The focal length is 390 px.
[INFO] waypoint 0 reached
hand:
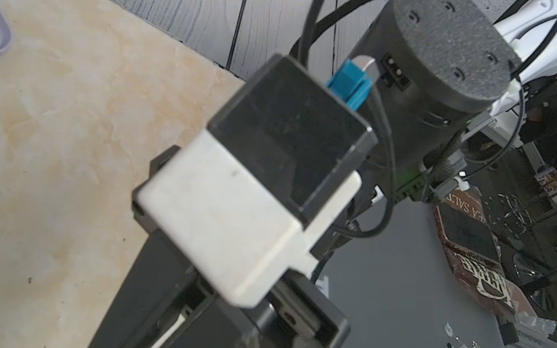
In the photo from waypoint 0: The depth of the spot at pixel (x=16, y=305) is 12.2 inches.
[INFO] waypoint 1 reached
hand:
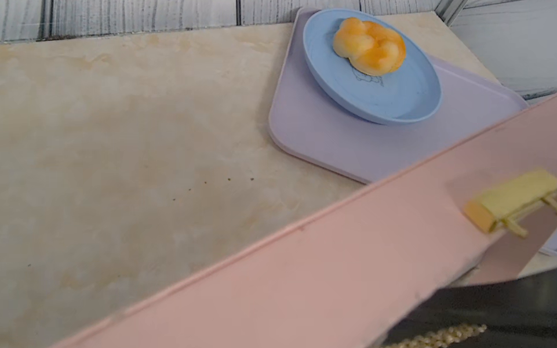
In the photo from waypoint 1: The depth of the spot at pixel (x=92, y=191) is 12.2 inches.
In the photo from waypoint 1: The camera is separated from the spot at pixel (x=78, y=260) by 11.1 inches.
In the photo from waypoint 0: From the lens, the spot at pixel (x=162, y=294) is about 5.6 inches away.
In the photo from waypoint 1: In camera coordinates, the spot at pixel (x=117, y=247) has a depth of 11.6 inches.
